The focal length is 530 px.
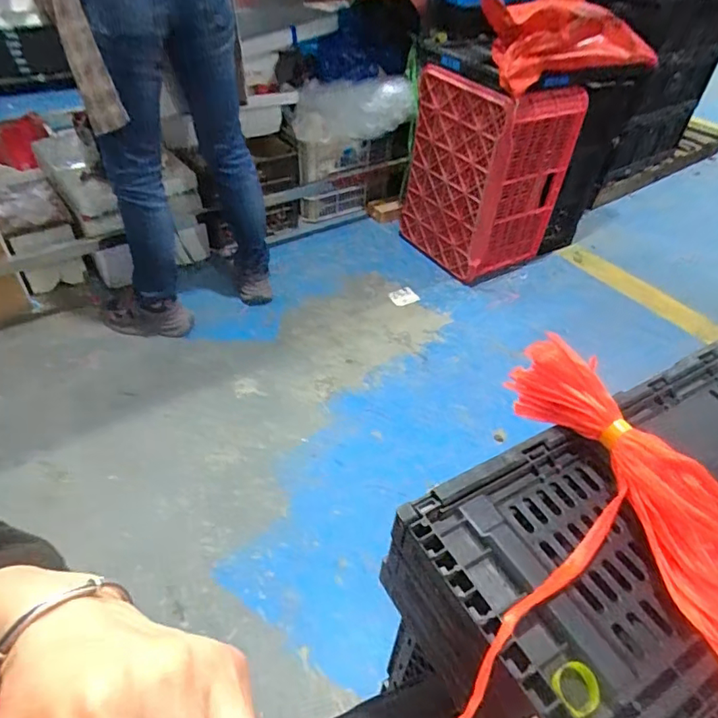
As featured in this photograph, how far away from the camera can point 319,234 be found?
2.055m

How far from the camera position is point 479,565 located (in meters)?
0.376

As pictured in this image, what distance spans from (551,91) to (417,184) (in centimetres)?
54.9

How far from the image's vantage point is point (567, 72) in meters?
1.465

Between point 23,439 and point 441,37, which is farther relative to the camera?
point 441,37

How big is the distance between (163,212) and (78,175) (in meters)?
0.430

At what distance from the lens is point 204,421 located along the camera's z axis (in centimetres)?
134.8

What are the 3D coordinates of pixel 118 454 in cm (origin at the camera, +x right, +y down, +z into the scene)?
(-57.4, 22.8, 125.9)

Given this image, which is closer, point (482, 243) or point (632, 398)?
point (632, 398)

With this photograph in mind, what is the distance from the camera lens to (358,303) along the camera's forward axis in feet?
5.638

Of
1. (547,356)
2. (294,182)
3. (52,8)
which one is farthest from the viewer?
(294,182)

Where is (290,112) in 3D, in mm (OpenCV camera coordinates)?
(-236, -852, 1826)

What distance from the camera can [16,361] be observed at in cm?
142.6

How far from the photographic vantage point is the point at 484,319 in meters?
1.677

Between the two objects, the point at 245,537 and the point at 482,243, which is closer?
the point at 245,537

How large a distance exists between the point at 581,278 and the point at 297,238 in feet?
3.307

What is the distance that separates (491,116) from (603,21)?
449 mm

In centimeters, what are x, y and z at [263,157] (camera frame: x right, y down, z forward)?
(-33.2, -70.0, 183.3)

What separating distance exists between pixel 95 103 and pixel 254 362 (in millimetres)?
728

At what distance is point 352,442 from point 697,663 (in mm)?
1027

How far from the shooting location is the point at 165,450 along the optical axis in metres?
1.271

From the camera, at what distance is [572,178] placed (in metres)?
1.826

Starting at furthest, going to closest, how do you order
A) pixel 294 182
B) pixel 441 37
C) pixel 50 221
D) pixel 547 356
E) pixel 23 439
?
pixel 294 182 → pixel 441 37 → pixel 50 221 → pixel 23 439 → pixel 547 356
